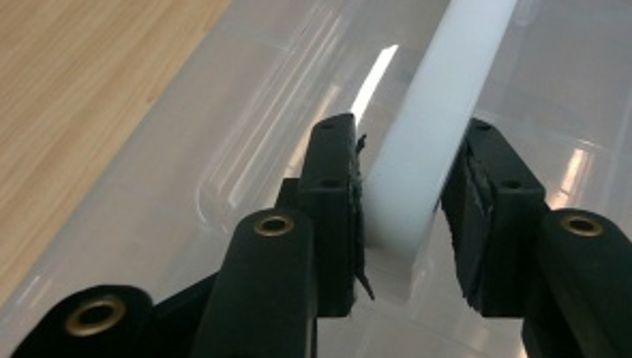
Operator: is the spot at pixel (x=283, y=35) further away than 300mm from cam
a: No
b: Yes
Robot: b
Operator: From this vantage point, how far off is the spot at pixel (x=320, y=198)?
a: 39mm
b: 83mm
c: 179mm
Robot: b
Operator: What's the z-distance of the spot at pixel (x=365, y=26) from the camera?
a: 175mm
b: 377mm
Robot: b
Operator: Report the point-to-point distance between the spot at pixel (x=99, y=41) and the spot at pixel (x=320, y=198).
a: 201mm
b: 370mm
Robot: b
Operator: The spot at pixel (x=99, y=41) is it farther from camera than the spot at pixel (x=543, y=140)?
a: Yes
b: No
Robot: a
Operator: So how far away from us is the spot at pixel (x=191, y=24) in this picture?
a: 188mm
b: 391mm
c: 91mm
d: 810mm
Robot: b
